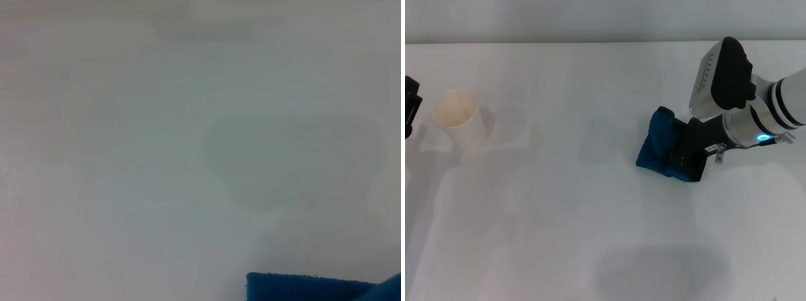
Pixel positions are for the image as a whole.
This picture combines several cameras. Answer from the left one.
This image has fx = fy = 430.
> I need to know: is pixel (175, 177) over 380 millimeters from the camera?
nope
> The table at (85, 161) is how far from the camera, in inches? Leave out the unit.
9.2
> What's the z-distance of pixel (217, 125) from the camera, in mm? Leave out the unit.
240
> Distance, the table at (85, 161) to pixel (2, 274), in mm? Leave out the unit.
68
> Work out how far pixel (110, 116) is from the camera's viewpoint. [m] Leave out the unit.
0.241
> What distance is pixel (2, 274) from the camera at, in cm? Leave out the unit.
21.7
